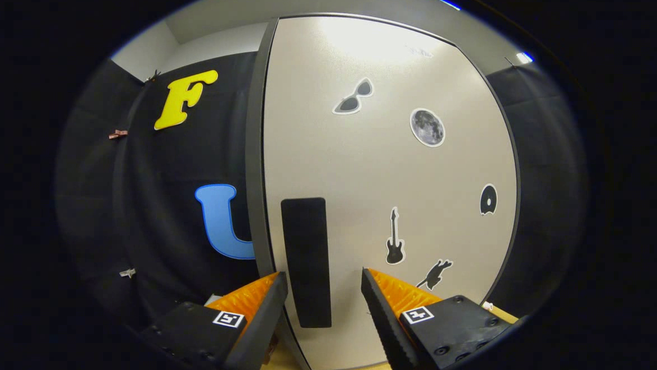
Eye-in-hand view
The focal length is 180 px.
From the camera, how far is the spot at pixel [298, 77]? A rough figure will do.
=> 16 cm
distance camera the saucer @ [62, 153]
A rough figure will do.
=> saucer not visible
